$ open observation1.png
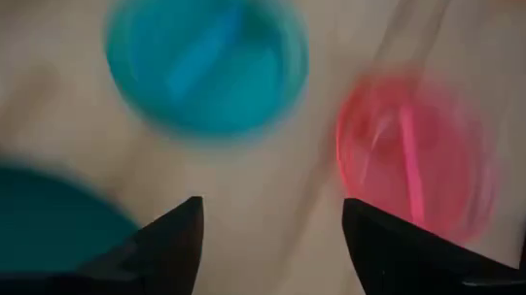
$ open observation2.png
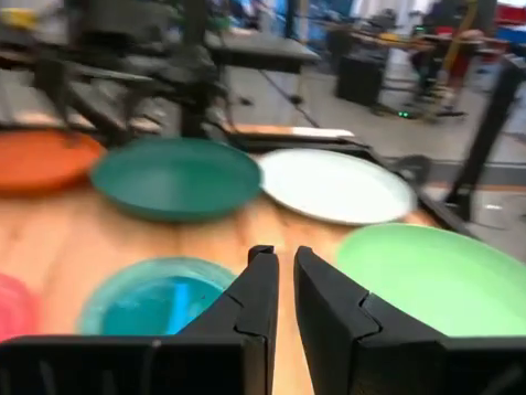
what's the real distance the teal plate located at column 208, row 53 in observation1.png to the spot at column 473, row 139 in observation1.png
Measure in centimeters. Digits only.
26.0
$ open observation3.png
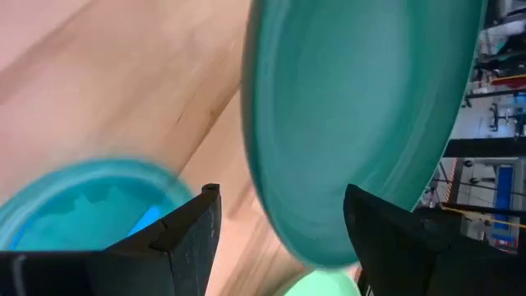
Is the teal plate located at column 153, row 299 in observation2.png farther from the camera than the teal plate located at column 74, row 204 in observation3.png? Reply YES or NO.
YES
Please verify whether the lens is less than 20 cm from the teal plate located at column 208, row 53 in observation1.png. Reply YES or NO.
NO
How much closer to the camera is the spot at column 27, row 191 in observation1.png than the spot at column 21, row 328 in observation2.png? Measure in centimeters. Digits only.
11.1
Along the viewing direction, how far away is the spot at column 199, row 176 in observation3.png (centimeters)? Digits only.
25.8
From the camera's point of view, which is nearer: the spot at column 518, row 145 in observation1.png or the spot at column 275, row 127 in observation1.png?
spot at column 275, row 127 in observation1.png
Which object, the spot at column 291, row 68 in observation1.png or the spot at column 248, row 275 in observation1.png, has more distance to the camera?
spot at column 291, row 68 in observation1.png
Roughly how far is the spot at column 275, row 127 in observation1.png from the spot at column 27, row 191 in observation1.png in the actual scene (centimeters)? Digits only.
17.5
